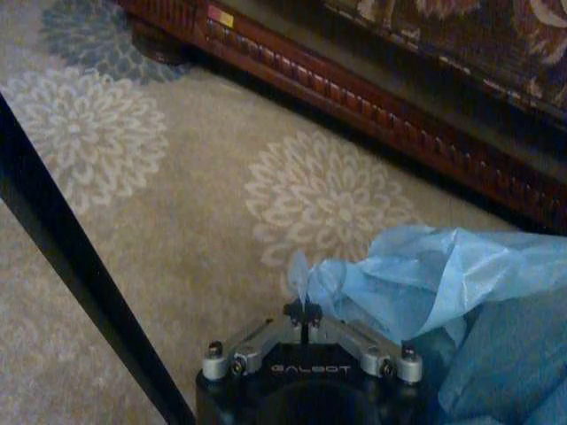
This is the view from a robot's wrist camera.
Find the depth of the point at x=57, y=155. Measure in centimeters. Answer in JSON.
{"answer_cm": 50.0}
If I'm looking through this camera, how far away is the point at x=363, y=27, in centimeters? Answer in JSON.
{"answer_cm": 52.6}
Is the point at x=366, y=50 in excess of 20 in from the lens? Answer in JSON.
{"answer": true}
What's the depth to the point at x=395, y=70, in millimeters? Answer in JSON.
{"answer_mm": 632}
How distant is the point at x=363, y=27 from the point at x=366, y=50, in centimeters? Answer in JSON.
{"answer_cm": 10.1}
